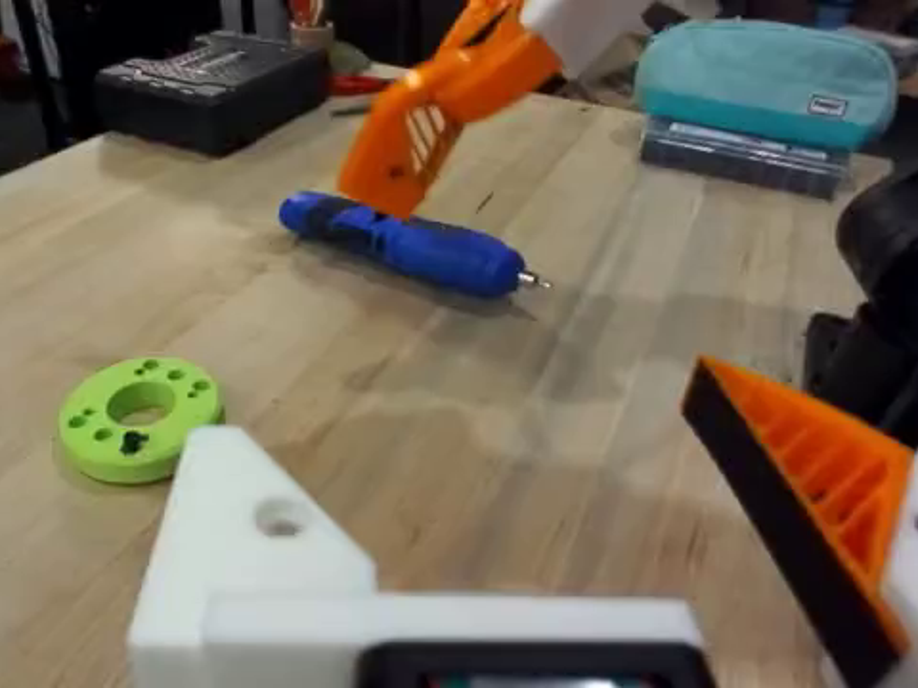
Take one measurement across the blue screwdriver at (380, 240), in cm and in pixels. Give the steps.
Physical size ≈ 21.5 cm
Edge pixels: (277, 215), (533, 278)
Size in pixels = sqrt((533 - 277)^2 + (278 - 215)^2) = 264 px
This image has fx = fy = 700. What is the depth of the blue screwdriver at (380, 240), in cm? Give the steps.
Depth = focal length * physical size / size in pixels = 700 * 21.5 / 264 = 57.0 cm
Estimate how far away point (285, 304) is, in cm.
51.1
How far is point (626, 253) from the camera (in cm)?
58.6
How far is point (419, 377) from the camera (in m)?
0.451
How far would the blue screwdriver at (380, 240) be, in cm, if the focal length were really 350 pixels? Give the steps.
Depth = focal length * physical size / size in pixels = 350 * 21.5 / 264 = 28.5 cm
